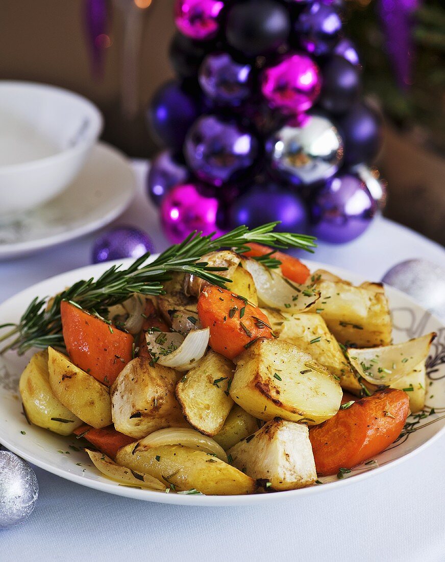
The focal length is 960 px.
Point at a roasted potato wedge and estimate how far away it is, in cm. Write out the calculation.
Position in the image: (187, 469)
Edges: (117, 452), (255, 486)
Span in pixels = √((255 − 117)² + (486 − 452)²) = 142 px
Real span ≈ 7.7 cm
Distance = focal length × real span ÷ span in pixels = 960 × 7.7 ÷ 142 = 52.1 cm
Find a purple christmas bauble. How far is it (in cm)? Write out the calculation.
Position in the image: (269, 208)
Edges: (231, 206), (305, 211)
Span in pixels = √((305 − 231)² + (211 − 206)²) = 74 px
Real span ≈ 5.8 cm
Distance = focal length × real span ÷ span in pixels = 960 × 5.8 ÷ 74 = 75.2 cm
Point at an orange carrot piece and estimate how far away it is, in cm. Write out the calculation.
Position in the image: (360, 431)
Edges: (316, 460), (408, 398)
Span in pixels = √((408 − 316)² + (460 − 398)²) = 111 px
Real span ≈ 6.3 cm
Distance = focal length × real span ÷ span in pixels = 960 × 6.3 ÷ 111 = 54.5 cm
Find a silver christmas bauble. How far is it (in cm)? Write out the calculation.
Position in the image: (306, 150)
Edges: (270, 161), (342, 140)
Span in pixels = √((342 − 270)² + (161 − 140)²) = 75 px
Real span ≈ 5.8 cm
Distance = focal length × real span ÷ span in pixels = 960 × 5.8 ÷ 75 = 74.2 cm
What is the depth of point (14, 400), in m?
0.585
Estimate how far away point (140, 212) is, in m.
0.879
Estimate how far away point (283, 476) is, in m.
0.516
